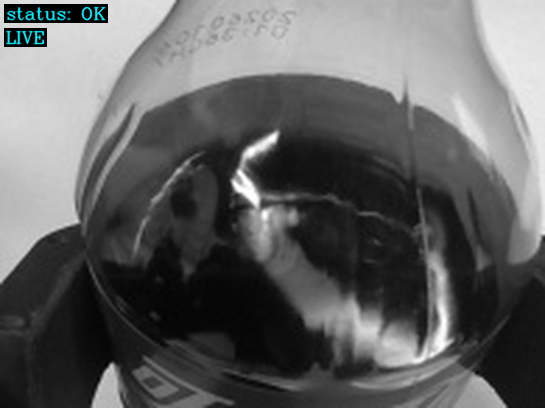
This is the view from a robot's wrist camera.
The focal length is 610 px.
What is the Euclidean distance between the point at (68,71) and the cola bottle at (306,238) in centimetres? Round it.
approximately 29 centimetres

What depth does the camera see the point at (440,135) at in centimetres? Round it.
approximately 7 centimetres

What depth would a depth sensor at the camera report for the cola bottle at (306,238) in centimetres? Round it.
approximately 7 centimetres

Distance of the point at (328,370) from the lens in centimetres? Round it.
approximately 7 centimetres

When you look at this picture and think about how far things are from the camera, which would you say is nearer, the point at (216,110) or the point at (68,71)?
the point at (216,110)

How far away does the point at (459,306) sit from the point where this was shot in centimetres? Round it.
approximately 7 centimetres

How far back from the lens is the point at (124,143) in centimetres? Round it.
approximately 8 centimetres

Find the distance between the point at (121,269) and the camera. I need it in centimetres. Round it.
approximately 7 centimetres

